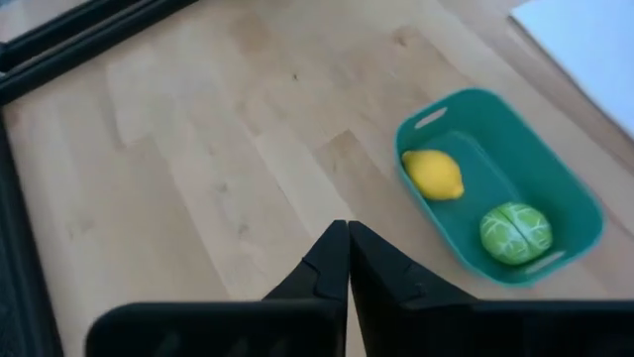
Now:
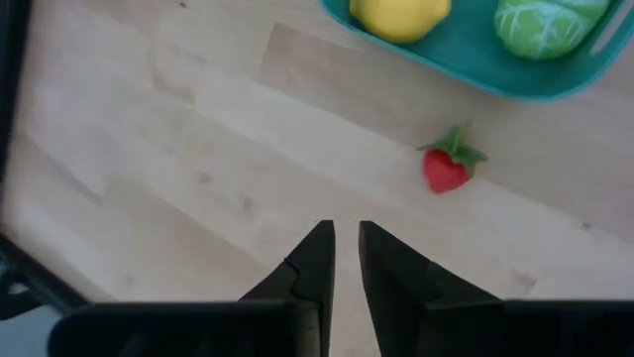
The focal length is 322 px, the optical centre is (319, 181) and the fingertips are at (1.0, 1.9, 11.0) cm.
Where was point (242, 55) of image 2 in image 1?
[312, 132]
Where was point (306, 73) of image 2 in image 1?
[347, 172]
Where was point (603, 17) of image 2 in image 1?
[540, 256]
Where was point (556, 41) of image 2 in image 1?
[510, 252]
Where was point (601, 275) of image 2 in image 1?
out of view
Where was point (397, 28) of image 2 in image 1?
[426, 185]
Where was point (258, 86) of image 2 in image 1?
[309, 157]
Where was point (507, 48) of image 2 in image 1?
[481, 239]
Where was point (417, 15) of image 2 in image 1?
[443, 186]
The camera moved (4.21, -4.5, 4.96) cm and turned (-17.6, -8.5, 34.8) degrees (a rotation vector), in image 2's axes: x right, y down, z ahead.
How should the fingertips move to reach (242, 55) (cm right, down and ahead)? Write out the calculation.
In image 1: (312, 132)
Lens distortion: small
With the camera's turn undone = (312, 132) rotated by (17.6, 8.5, -34.8) degrees = (298, 28)
Disparity in x = 298 - 242 = 56 px
Pixels from centre = 298 - 319 = -21 px
Depth = (focal length * move right - pixels from centre * move ahead) / disparity = (322 * 4.21 - (-21) * 4.96) / 56 = (1355.62 - (-104.16)) / 56 = 1459.78 / 56 = 26.1 cm
Right of the camera = (x - centre x) * depth / focal length = (242 - 319) * 26.1 / 322 = -6.2 cm
Down from the camera = (y - centre y) * depth / focal length = (55 - 181) * 26.1 / 322 = -10.2 cm
Offset = (right, down, depth) - fingertips = (-6.2, -10.2, 26.1) - (1.0, 1.9, 11.0) = (-7.2, -12.1, 15.1) cm
Between the fingers? no
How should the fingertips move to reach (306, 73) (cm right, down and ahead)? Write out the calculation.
In image 1: (347, 172)
Lens distortion: small
With the camera's turn undone = (347, 172) rotated by (17.6, 8.5, -34.8) degrees = (355, 43)
Disparity in x = 355 - 306 = 49 px
Pixels from centre = 355 - 319 = 36 px
Depth = (focal length * move right - pixels from centre * move ahead) / disparity = (322 * 4.21 - 36 * 4.96) / 49 = (1355.62 - 178.56) / 49 = 1177.06 / 49 = 24.0 cm
Right of the camera = (x - centre x) * depth / focal length = (306 - 319) * 24.0 / 322 = -1.0 cm
Down from the camera = (y - centre y) * depth / focal length = (73 - 181) * 24.0 / 322 = -8.0 cm
Offset = (right, down, depth) - fingertips = (-1.0, -8.0, 24.0) - (1.0, 1.9, 11.0) = (-2.0, -9.9, 13.0) cm
Between the fingers? no
